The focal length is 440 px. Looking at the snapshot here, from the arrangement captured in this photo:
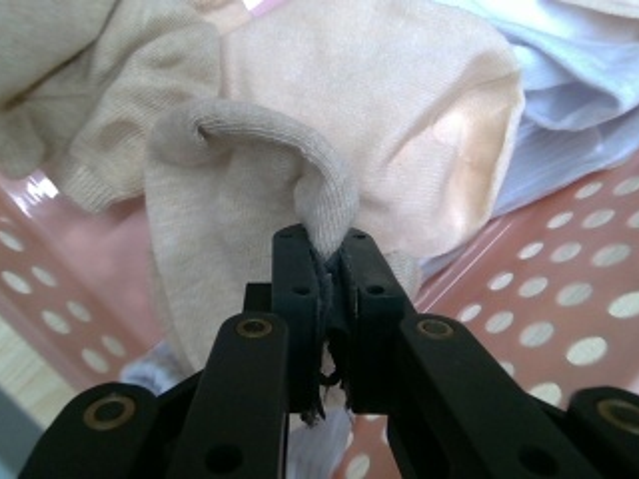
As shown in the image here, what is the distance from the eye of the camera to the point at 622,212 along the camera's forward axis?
136 millimetres

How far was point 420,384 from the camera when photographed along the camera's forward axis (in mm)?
67

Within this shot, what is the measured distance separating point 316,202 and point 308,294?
3.0 centimetres

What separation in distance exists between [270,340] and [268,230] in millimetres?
64

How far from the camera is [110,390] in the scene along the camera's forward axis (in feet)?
0.195

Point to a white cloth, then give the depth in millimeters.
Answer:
(596, 90), 138 millimeters

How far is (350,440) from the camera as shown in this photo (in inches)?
5.33

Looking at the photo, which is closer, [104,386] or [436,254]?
[104,386]

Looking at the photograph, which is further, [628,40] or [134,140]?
[628,40]

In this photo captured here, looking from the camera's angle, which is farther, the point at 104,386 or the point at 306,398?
the point at 306,398

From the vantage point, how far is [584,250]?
134mm

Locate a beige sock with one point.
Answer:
[238,188]

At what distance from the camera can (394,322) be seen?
8.1cm

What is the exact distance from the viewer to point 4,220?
0.131 m

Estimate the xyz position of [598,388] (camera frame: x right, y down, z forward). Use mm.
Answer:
(39, 21, 64)

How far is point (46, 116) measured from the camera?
127 mm

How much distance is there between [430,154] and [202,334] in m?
0.091

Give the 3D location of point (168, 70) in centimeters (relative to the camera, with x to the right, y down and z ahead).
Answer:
(-4.7, -5.2, 13.0)
